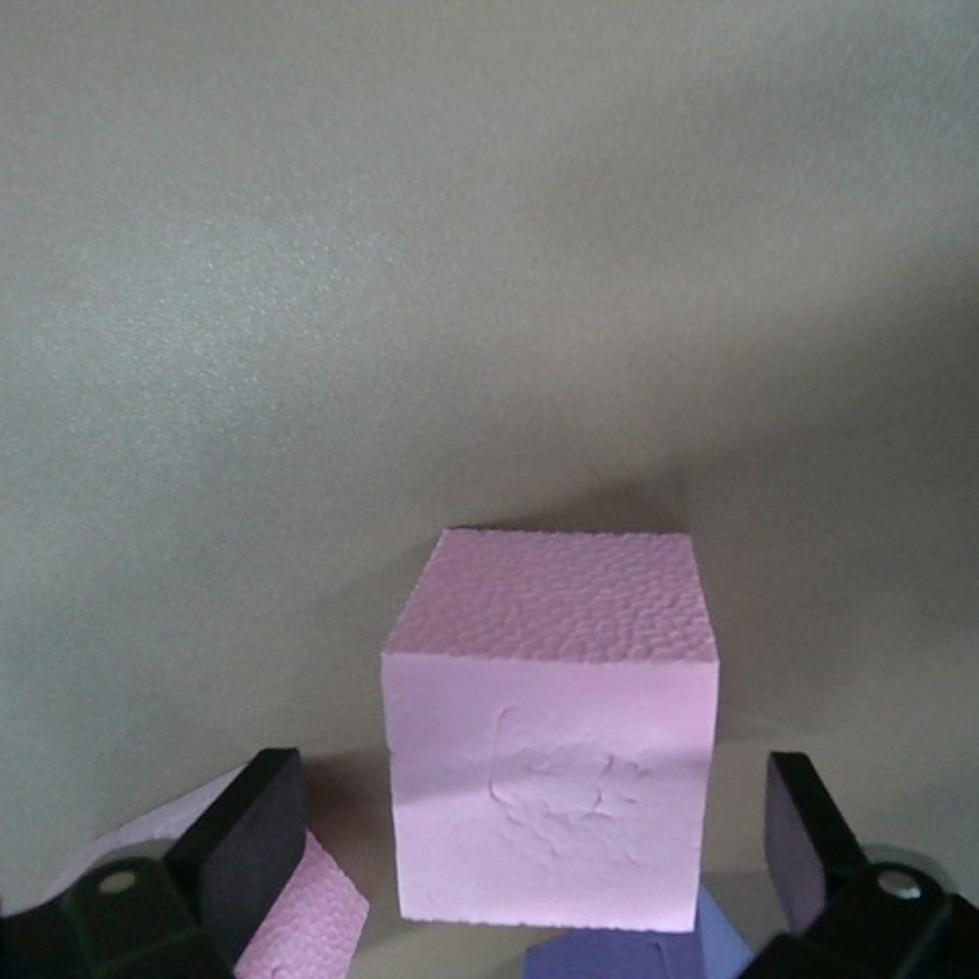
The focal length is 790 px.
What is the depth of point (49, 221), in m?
0.176
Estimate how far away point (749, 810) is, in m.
0.221
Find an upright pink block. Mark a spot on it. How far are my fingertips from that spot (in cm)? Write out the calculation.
Where the fingertips would meet: pixel (534, 797), depth ≈ 16.4 cm
Upright pink block: pixel (551, 745), depth ≈ 14.4 cm
Forward = object depth - fingertip depth = 14.4 - 16.4 = -2.0 cm
Right of the fingertips ≈ 0.4 cm
Down from the fingertips ≈ -1.7 cm
Straight-line distance = √(forward² + right² + down²) = √((-2.0)² + 0.4² + (-1.7)²) = 2.7 cm
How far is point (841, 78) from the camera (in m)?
0.161
